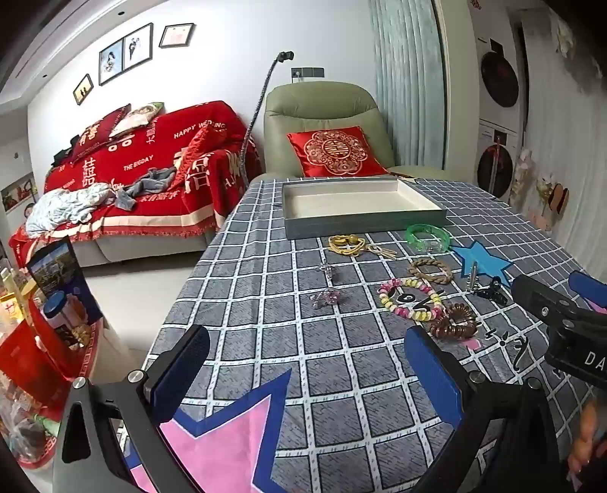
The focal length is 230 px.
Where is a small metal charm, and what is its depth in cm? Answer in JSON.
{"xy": [329, 297], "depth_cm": 24.6}
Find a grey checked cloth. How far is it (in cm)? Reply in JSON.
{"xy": [361, 425], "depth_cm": 13.4}
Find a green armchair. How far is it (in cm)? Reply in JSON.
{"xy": [302, 107], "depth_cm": 116.9}
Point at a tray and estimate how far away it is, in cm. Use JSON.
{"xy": [317, 208], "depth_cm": 45.7}
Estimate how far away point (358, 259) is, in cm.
30.8
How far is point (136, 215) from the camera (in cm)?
97.8
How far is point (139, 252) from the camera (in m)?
1.120
